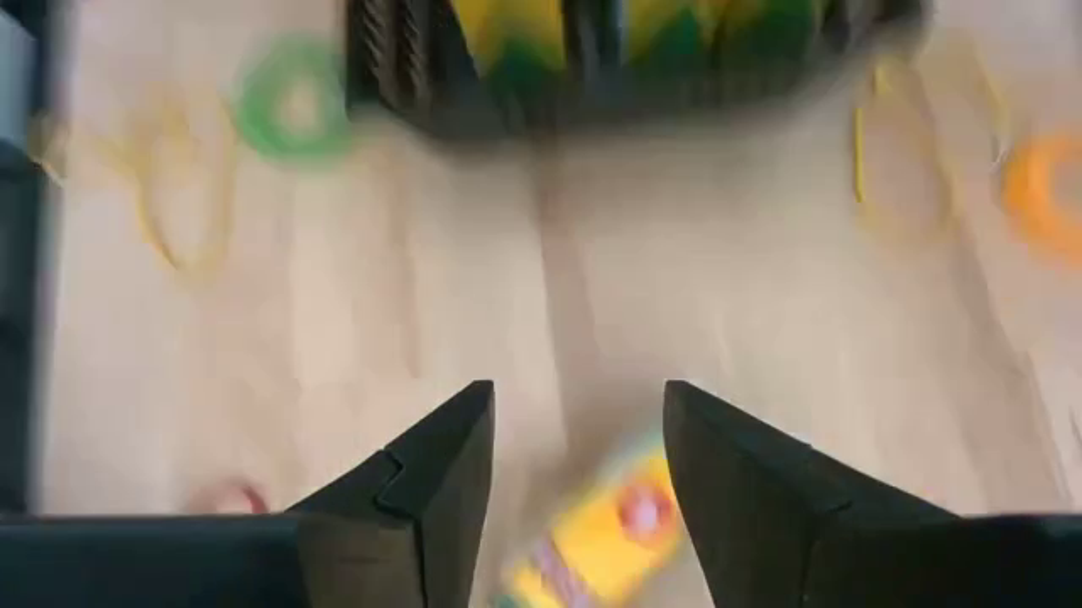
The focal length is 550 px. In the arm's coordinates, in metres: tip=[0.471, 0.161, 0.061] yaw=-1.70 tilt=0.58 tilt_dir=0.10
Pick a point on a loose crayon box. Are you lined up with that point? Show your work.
Loose crayon box: pixel (592, 539)
Spot straight below the gripper: (601, 408)
Error right in the image ≈ -0.002 m
Error up in the image ≈ -0.036 m
Image right, in the arm's axes = (cos(yaw), sin(yaw)) = (cos(-1.70), sin(-1.70)) = (-0.129, -0.992)
Image up, in the arm's axes = (-sin(yaw), cos(yaw)) = (0.992, -0.129)
Move = error right × image right + error up × image up = -0.002 × (-0.129, -0.992) + (-0.036) × (0.992, -0.129) = (-0.035, 0.007) m
New position = tip + move = (0.471, 0.161) + (-0.035, 0.007) = (0.436, 0.168) m
Length of the move = √((-0.035)² + 0.007²) = 0.036 m
Lined up (within 0.02 m)? 0.036 ≥ 0.02, so no
